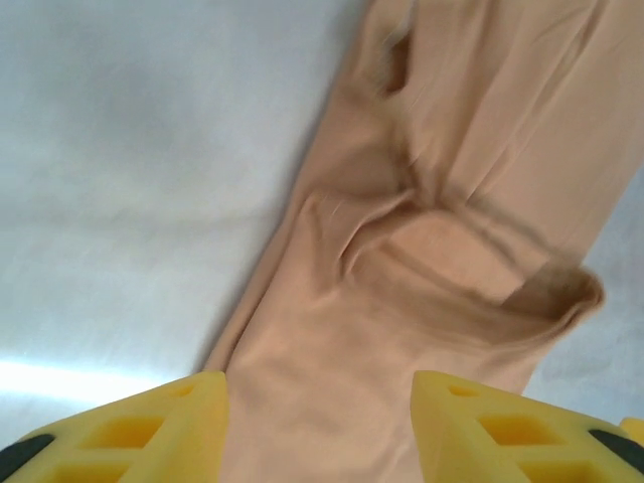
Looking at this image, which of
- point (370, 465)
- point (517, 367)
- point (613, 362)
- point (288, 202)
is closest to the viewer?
point (288, 202)

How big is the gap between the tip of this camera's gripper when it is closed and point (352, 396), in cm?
11.1

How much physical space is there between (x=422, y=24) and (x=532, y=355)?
19.6 centimetres

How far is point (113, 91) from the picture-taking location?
0.397 ft

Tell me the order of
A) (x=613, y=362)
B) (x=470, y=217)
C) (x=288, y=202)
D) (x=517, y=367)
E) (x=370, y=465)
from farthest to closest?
(x=613, y=362) → (x=517, y=367) → (x=370, y=465) → (x=470, y=217) → (x=288, y=202)

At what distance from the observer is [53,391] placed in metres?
0.141

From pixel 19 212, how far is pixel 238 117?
0.075 metres

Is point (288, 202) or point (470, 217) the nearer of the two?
point (288, 202)

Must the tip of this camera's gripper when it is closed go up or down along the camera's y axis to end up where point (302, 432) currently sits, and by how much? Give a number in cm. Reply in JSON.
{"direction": "down", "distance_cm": 5.5}

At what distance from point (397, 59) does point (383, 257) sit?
0.263 feet

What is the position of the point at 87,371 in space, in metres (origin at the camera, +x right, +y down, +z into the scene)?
(-0.084, 0.047, 0.144)

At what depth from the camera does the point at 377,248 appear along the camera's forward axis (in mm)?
171

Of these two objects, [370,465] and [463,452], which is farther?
[370,465]

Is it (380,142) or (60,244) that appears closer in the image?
(60,244)

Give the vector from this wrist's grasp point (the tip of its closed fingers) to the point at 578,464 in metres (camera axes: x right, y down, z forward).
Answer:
(0.038, -0.003, -0.035)

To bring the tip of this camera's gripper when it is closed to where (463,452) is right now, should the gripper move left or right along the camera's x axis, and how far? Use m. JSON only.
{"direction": "right", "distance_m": 0.023}

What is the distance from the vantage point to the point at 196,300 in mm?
153

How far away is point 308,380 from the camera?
7.23 inches

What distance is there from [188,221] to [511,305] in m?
0.181

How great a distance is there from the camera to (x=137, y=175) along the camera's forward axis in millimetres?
131

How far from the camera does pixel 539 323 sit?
0.743 feet

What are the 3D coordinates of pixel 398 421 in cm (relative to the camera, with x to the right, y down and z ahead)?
(4.4, 9.4, 20.8)

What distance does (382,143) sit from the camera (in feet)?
0.528

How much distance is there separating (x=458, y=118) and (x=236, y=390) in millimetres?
152

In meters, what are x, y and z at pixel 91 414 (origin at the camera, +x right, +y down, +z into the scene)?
(-0.040, 0.031, 0.070)

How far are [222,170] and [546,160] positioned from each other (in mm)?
171

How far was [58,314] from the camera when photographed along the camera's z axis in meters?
0.134
